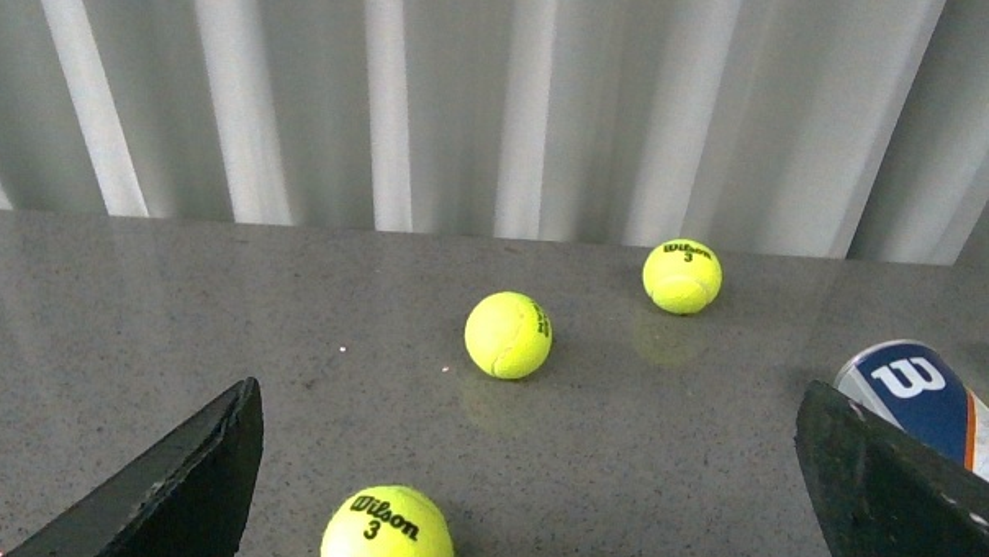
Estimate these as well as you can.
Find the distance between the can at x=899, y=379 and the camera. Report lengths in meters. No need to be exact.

0.37 m

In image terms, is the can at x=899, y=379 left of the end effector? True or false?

False

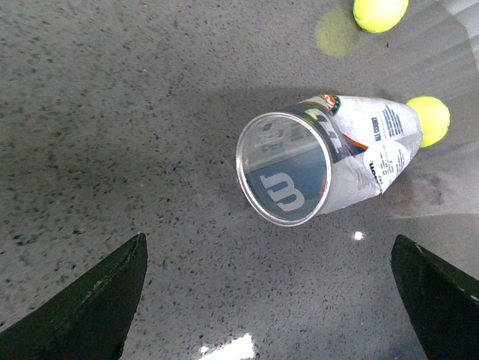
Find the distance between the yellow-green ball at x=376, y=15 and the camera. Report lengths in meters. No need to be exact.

0.38 m

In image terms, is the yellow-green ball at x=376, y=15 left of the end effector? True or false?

False

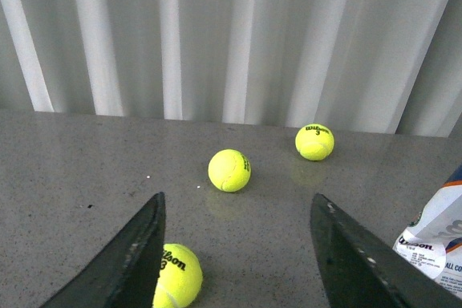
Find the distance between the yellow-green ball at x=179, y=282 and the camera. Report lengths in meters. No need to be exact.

0.32 m

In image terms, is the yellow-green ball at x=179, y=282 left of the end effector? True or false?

True

